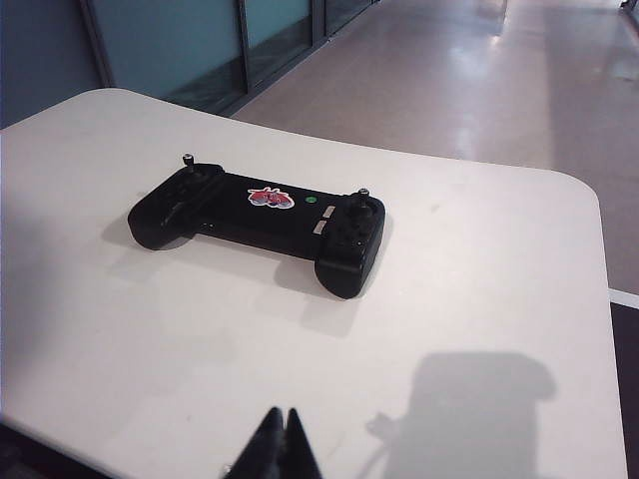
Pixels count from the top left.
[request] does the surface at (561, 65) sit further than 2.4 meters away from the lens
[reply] Yes
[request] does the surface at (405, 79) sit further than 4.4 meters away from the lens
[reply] No
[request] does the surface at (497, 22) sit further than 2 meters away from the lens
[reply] Yes
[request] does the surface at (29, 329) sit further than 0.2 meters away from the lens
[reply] Yes
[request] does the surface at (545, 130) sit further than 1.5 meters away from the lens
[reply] Yes
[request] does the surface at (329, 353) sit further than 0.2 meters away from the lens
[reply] Yes
